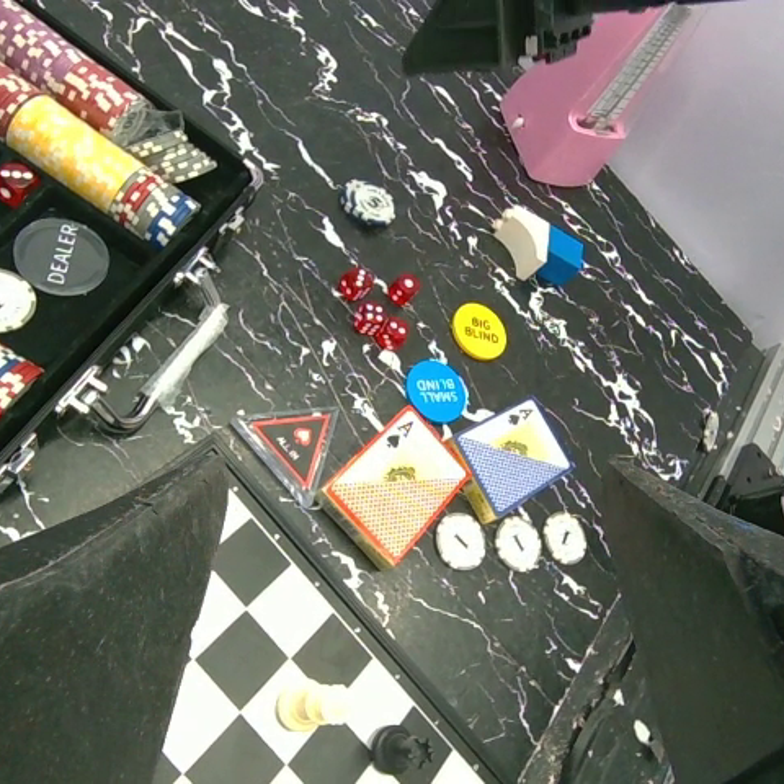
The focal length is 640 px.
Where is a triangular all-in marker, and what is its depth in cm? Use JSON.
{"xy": [289, 441], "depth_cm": 40.2}
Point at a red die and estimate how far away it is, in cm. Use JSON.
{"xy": [13, 180], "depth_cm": 36.2}
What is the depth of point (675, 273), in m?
0.715
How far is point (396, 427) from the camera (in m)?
0.429
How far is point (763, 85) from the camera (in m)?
0.623
